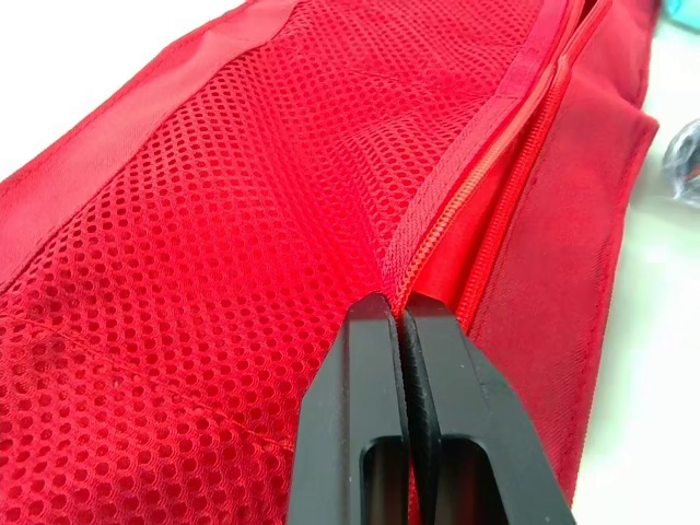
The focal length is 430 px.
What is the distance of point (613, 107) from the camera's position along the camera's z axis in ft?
0.560

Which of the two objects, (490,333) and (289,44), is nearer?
(490,333)

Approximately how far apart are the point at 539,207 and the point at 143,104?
0.479 feet

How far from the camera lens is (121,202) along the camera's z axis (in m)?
0.127

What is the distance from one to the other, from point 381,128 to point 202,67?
3.16 inches

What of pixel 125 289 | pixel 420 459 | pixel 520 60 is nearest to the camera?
pixel 420 459

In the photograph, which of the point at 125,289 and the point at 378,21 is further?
the point at 378,21

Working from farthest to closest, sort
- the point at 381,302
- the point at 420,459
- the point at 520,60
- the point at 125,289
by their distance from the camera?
the point at 520,60, the point at 125,289, the point at 381,302, the point at 420,459

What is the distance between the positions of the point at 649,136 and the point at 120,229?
0.192m

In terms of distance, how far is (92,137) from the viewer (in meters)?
0.152

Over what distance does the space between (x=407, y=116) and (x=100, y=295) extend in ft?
0.358

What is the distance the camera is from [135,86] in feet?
0.560

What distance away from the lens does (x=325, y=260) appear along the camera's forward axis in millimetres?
120

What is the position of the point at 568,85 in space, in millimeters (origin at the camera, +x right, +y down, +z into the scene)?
(85, -69, 165)

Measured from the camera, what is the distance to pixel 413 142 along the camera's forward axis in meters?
0.133

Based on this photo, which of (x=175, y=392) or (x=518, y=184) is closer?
(x=175, y=392)

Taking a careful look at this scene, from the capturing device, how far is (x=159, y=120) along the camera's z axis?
0.482 ft

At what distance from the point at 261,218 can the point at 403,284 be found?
56 mm

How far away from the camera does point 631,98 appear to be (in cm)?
18.1

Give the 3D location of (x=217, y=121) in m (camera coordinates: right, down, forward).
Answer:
(-0.046, -0.048, 0.147)

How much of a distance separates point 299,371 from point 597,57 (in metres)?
0.179

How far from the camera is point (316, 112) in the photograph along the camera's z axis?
0.156 meters

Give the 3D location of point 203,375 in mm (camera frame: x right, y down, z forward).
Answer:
(-35, 27, 102)
